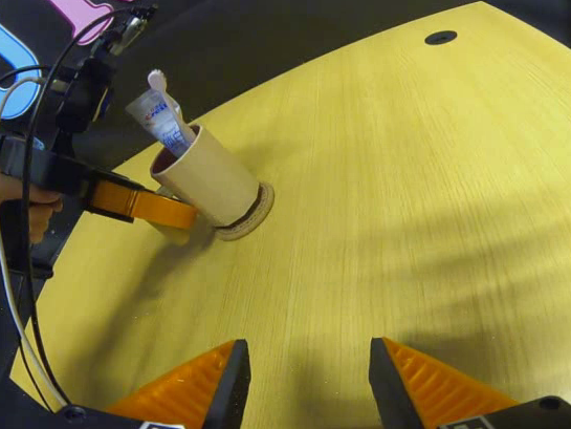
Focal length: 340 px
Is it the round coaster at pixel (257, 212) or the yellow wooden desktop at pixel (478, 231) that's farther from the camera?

The round coaster

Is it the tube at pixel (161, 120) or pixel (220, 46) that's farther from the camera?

Pixel (220, 46)

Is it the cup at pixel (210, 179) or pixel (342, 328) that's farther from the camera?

The cup at pixel (210, 179)

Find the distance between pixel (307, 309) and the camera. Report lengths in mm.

About 266 millimetres

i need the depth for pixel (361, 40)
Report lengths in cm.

About 55.8 centimetres

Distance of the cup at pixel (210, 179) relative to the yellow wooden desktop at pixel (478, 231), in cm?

About 25.4 centimetres

